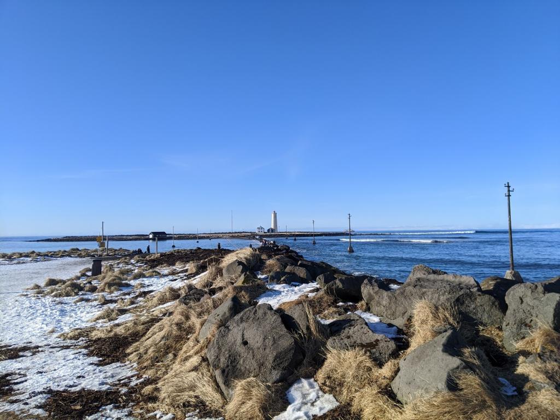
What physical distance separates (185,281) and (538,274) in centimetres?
2843

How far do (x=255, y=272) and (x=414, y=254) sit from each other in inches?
1576

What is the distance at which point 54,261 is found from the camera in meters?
37.6

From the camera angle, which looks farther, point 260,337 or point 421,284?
point 421,284

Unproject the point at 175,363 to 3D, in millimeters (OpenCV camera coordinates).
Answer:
(-2140, 3162, 7008)

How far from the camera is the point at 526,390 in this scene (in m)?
4.14

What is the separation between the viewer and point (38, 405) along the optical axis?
5.87m

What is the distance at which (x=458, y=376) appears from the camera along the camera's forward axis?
4.13m

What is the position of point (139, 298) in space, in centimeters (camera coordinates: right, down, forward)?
(-595, 375, 1448)

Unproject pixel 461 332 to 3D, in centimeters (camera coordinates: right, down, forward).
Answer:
(318, 214, 597)

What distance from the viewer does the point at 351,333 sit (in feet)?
20.7

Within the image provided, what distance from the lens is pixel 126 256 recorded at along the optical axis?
36.2 metres

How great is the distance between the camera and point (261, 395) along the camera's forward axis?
5.14 metres

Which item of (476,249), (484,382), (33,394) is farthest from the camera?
(476,249)

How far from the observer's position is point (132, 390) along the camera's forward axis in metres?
6.26

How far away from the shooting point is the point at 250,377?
567cm

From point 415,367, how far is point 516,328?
2.16 m

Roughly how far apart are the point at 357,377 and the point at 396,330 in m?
1.81

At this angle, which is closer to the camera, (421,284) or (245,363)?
(245,363)

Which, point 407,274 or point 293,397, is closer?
point 293,397

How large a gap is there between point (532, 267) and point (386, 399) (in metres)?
37.1

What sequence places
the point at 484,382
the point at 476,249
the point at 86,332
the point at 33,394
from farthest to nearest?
the point at 476,249 > the point at 86,332 > the point at 33,394 > the point at 484,382

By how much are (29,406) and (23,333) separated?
5782mm
